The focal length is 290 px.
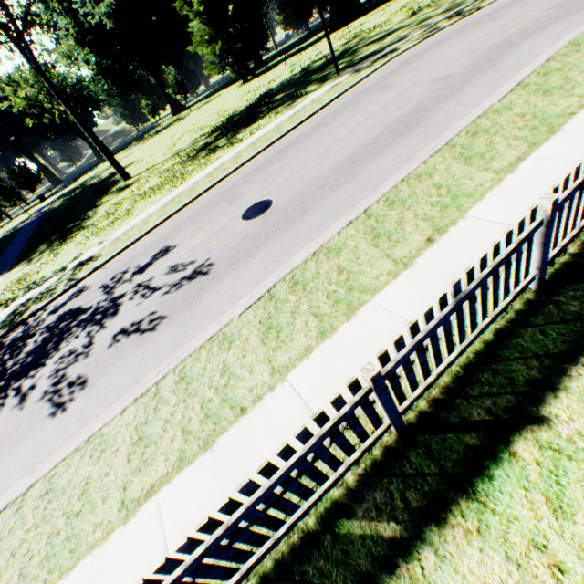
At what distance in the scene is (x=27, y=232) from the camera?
32.8 metres

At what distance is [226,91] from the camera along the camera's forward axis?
49188 mm

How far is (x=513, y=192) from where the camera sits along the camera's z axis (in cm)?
482

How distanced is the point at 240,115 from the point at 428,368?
2687 centimetres

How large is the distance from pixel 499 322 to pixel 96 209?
27.4m

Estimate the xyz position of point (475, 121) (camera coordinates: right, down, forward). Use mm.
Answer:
(4349, -4025, 6906)

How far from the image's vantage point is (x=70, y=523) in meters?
4.12

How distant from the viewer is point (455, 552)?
244 cm

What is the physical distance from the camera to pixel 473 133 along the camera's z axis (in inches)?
260

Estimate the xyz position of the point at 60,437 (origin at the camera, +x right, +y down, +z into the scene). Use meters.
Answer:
(-4.51, 2.84, 5.70)

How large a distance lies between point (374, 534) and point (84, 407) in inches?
238

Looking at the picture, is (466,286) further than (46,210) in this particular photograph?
No

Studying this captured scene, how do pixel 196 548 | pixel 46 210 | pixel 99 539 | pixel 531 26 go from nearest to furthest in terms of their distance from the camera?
pixel 196 548
pixel 99 539
pixel 531 26
pixel 46 210

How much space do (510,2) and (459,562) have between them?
65.9ft

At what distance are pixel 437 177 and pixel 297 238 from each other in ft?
10.5

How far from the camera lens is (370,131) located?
31.3ft

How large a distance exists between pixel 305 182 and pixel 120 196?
19.1 metres

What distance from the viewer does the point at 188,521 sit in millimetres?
3449

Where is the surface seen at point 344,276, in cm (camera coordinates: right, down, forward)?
(93, -27, 518)

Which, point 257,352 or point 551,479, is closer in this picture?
point 551,479

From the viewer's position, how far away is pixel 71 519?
4.16m

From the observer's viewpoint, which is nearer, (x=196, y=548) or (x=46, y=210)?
(x=196, y=548)

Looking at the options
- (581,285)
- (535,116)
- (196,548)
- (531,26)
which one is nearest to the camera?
(196,548)
